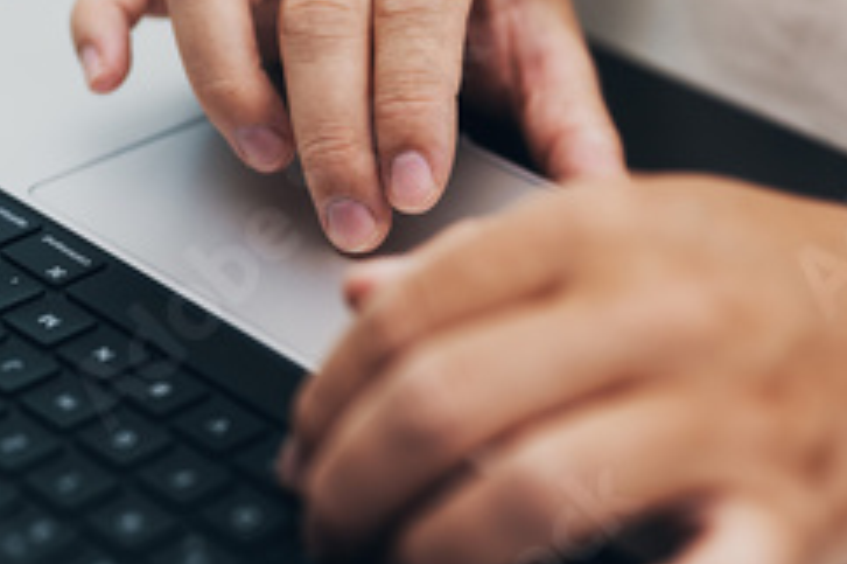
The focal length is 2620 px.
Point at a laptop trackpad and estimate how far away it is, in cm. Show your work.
Location: (246, 229)
Endpoints: (33, 201), (540, 183)
Size in pixels = √((540 − 33)² + (201 − 183)²) = 507 px
Actual size ≈ 11.3 cm
Depth = focal length × actual size ÷ size in pixels = 2620 × 11.3 ÷ 507 = 58.4 cm
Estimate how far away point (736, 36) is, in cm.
74.1
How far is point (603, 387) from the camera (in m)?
0.464
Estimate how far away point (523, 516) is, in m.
0.448
